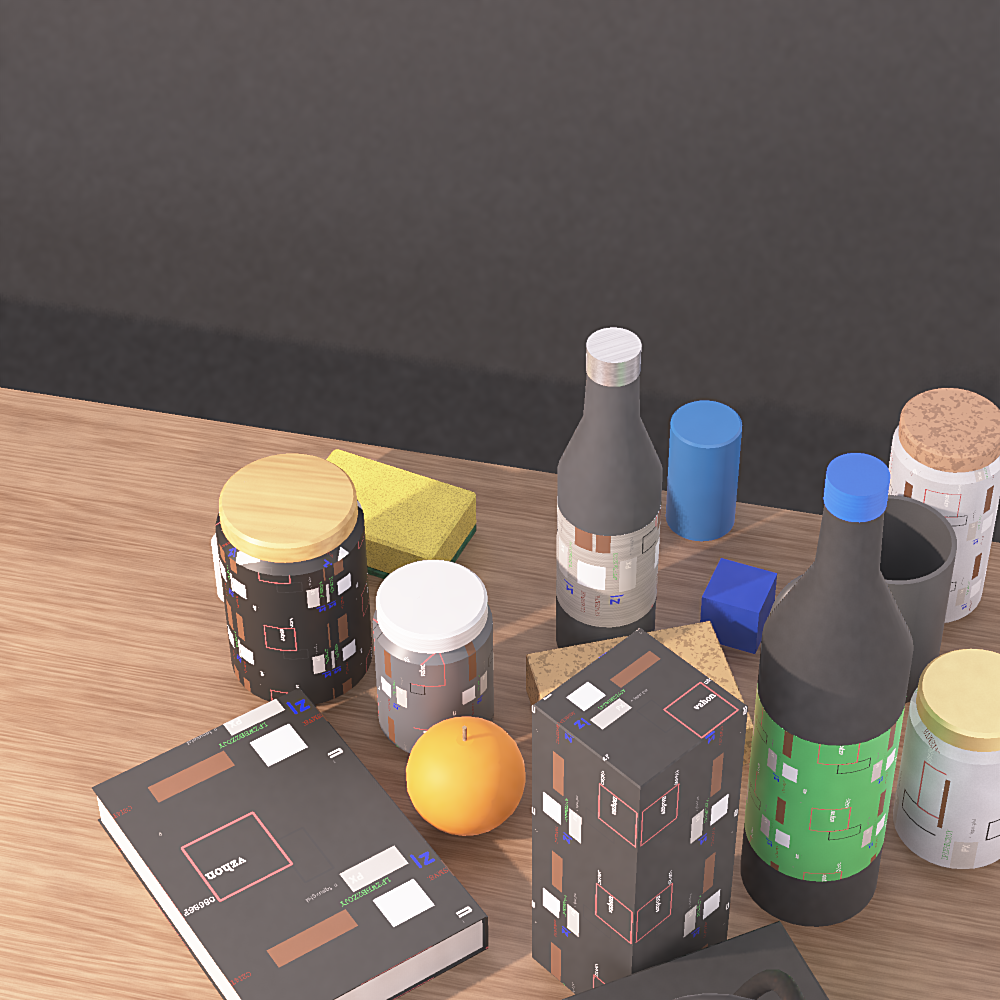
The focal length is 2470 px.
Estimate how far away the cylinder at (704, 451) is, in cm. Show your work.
True size ≈ 9.1 cm
Edges: (700, 540), (707, 401)
Size in the image = √((707 − 700)² + (540 − 401)²) = 139 px
Depth = focal length × true size ÷ size in the image = 2470 × 9.1 ÷ 139 = 161.7 cm
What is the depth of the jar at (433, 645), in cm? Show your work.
True size ≈ 9.3 cm
Edges: (428, 560), (438, 722)
Size in the image = √((438 − 428)² + (722 − 560)²) = 162 px
Depth = focal length × true size ÷ size in the image = 2470 × 9.3 ÷ 162 = 141.8 cm
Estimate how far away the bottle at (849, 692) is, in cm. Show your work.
True size ≈ 7.4 cm
Edges: (758, 679), (905, 700)
Size in the image = √((905 − 758)² + (700 − 679)²) = 148 px
Depth = focal length × true size ÷ size in the image = 2470 × 7.4 ÷ 148 = 123.5 cm
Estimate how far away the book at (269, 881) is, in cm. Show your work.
True size ≈ 13.9 cm
Edges: (183, 942), (390, 797)
Size in the image = √((390 − 183)² + (942 − 797)²) = 253 px
Depth = focal length × true size ÷ size in the image = 2470 × 13.9 ÷ 253 = 135.7 cm
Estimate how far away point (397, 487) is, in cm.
155.4
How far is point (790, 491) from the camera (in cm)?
201.2
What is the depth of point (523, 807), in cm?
140.8
